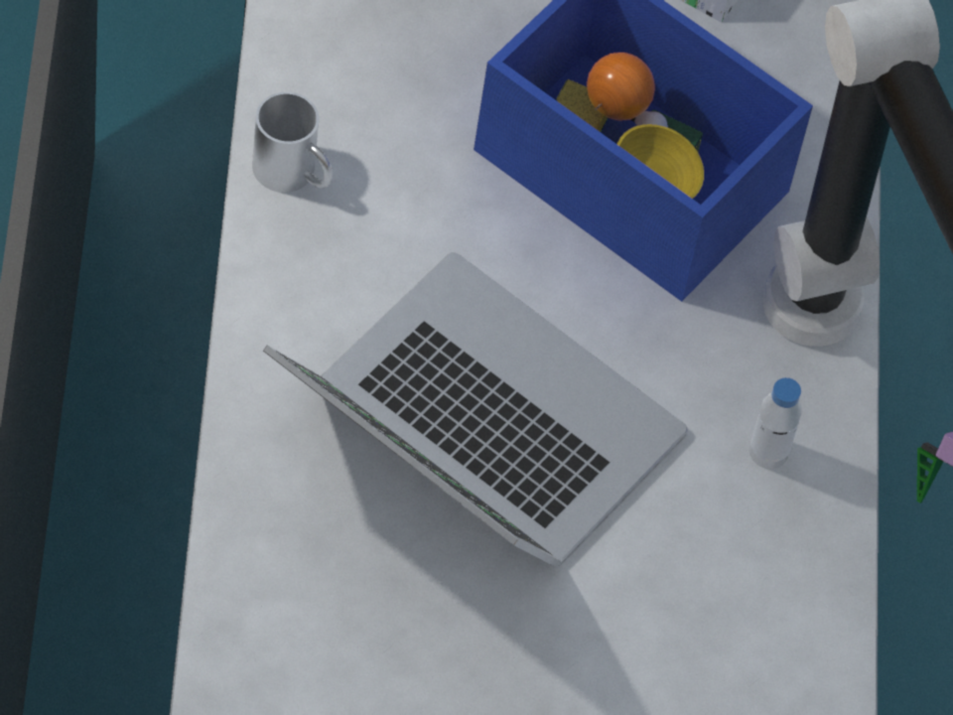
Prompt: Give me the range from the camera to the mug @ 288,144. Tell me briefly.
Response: The distance between the lens and the mug @ 288,144 is 449 centimetres.

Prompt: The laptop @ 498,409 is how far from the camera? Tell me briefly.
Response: From the lens, the laptop @ 498,409 is about 444 centimetres away.

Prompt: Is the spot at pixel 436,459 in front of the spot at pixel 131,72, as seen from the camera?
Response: yep

